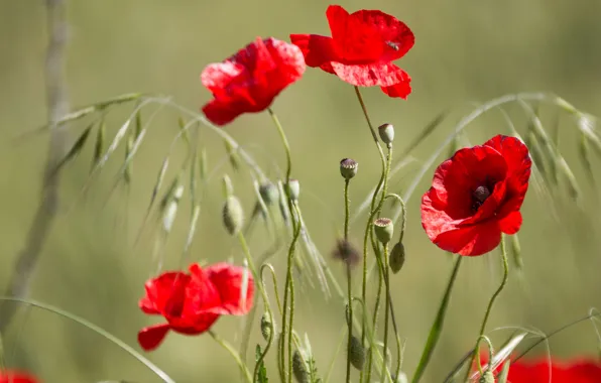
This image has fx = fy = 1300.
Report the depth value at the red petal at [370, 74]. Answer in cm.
69.1 cm
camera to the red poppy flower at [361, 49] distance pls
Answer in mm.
694 mm
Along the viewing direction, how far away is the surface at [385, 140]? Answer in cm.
67.8 cm
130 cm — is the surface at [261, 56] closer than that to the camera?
Yes
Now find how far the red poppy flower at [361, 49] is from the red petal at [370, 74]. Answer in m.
0.014 m
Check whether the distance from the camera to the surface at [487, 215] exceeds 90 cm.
No
